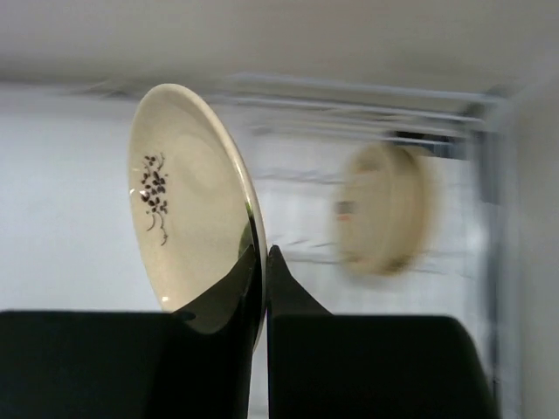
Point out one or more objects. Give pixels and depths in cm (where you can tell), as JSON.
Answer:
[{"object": "white wire dish rack", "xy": [349, 96]}, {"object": "cream plate", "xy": [188, 201], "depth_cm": 20.5}]

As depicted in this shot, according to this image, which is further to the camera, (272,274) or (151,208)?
(151,208)

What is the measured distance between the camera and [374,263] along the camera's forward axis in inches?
14.25

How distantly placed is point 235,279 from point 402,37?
1.258 feet

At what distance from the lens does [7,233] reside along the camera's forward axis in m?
0.459

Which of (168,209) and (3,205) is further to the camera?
(3,205)

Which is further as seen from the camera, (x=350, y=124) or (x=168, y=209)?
(x=350, y=124)

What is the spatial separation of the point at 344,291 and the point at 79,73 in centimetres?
47.5

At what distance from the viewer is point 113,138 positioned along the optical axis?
1.604 ft

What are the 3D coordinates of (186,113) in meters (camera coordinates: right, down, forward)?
(-0.047, -0.051, 0.173)

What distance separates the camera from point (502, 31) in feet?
1.179

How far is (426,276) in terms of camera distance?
457 millimetres

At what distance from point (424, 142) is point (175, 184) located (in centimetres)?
39.8

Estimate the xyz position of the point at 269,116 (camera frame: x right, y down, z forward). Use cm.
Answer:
(-1.5, -14.3, 49.7)

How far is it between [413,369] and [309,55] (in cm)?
44.1

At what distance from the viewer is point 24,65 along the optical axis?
46.6cm

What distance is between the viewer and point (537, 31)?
35.7 centimetres

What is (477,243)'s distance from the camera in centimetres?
46.7
